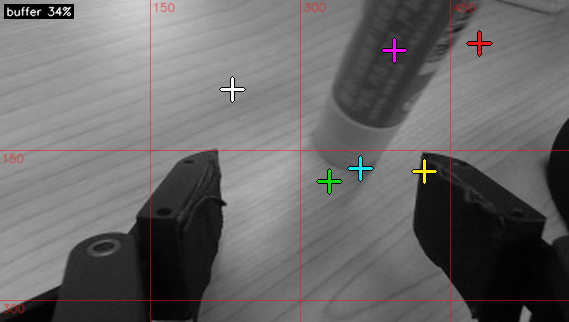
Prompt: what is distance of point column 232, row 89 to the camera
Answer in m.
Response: 0.142

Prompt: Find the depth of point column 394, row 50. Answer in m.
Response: 0.088

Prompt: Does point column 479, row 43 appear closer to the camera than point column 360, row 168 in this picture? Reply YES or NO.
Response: NO

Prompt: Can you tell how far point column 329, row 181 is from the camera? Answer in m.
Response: 0.127

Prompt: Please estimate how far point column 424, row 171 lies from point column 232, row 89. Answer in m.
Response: 0.080

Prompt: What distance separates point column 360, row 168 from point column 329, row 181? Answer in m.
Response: 0.012

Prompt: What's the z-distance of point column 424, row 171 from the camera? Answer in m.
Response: 0.092

